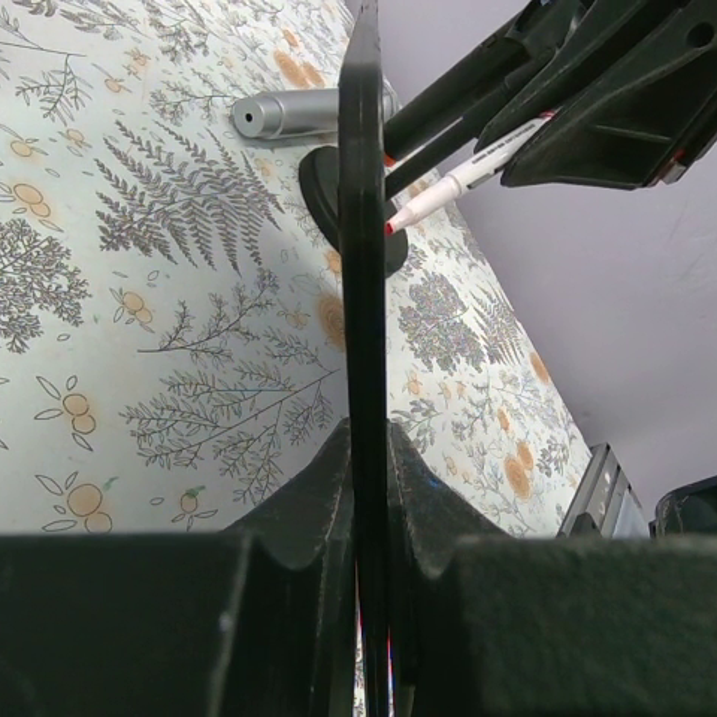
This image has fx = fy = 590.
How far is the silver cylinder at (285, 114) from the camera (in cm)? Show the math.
Real size: about 3.0 cm
Endpoints: (284, 91), (287, 136)
Size in the image = sqrt((287 - 284)^2 + (136 - 91)^2) = 45 px
Depth = focal length * real size / size in the image = 590 * 3.0 / 45 = 39.3 cm
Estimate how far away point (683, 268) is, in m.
0.667
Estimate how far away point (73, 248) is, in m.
0.250
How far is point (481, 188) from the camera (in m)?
0.751
